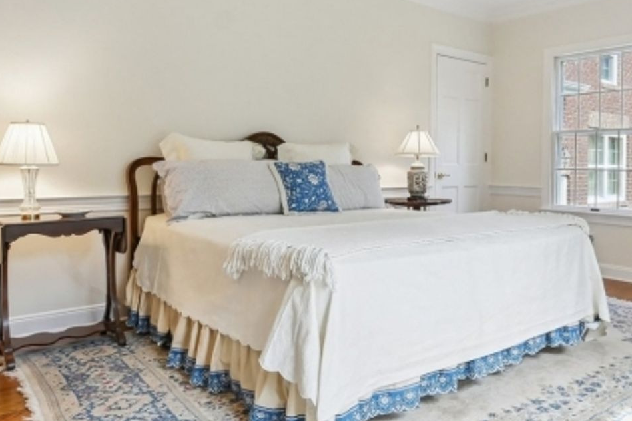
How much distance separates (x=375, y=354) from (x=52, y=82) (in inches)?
98.5

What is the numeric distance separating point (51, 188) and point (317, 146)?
178cm

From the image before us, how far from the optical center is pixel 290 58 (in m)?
4.24

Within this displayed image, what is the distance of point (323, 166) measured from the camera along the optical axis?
3.61 m

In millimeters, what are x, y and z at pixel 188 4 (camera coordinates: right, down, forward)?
(-859, -1427, 3731)

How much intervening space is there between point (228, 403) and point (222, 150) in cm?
175

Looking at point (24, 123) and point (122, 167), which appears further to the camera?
point (122, 167)

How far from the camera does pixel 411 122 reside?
508 centimetres

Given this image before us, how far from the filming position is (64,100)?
3.35 m

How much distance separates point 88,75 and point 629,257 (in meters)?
4.53

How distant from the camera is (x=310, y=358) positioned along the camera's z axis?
1945 mm

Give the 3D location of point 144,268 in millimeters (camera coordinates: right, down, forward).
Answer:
(-998, 327, 3352)

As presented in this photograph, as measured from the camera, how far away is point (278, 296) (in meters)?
2.13

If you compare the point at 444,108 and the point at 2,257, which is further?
the point at 444,108

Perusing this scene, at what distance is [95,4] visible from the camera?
339 centimetres

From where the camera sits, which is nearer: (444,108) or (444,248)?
(444,248)

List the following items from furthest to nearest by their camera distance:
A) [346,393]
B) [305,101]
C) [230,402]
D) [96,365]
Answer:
[305,101], [96,365], [230,402], [346,393]

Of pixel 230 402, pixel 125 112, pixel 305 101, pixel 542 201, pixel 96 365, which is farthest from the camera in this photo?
pixel 542 201

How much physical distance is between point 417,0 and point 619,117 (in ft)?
7.06

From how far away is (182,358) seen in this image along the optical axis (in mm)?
2862

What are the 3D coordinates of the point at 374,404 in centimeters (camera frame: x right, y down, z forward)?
(24, 75, 217)

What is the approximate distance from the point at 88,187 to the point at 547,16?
4.42 meters

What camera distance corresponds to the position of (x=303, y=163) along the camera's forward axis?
11.7ft
